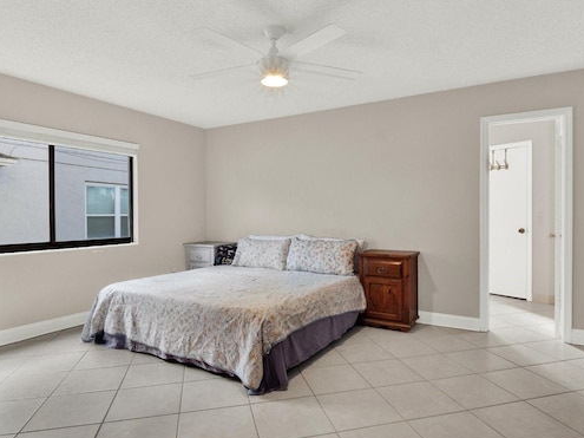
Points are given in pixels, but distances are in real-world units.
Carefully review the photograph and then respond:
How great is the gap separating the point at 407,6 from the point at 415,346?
2.74 metres

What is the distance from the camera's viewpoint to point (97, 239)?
4160 millimetres

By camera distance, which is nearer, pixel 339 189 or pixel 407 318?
pixel 407 318

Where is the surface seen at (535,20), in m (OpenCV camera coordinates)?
(1.63, -1.33, 2.31)

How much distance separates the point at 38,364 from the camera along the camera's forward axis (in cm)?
286

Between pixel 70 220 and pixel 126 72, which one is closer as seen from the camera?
pixel 126 72

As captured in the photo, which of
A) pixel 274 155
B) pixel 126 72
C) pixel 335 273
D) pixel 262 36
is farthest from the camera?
pixel 274 155

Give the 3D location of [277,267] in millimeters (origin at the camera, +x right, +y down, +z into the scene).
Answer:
(-164, 579, 4180)

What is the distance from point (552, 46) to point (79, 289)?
5.00m

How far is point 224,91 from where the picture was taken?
373 centimetres

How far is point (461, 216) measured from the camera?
3633mm

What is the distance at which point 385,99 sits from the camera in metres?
4.03

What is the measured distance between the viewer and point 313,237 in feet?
14.5

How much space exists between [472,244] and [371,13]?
2.49m

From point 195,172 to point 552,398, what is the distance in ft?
15.7

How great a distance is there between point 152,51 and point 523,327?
14.5 feet

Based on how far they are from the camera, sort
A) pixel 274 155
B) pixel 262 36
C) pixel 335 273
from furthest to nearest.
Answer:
pixel 274 155 > pixel 335 273 > pixel 262 36

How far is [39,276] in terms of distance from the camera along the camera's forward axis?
3.54 metres

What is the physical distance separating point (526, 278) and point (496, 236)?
0.68m

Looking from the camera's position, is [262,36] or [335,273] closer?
[262,36]

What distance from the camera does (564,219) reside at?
3.23m

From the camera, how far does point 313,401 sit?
2268 millimetres

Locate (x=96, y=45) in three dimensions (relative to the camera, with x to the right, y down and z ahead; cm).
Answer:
(-149, -132, 268)
